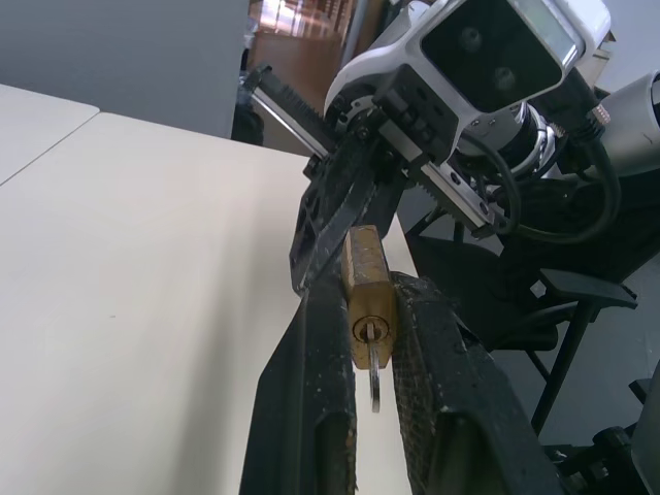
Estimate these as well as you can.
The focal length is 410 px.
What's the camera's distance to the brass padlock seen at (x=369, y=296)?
0.087 metres

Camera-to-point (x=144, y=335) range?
0.263 metres

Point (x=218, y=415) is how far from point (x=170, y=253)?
0.151 metres

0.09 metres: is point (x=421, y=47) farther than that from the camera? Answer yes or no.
yes

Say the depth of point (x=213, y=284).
0.316 metres

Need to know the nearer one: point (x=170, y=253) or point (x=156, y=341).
point (x=156, y=341)

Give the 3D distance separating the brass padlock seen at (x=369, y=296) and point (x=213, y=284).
0.251 metres

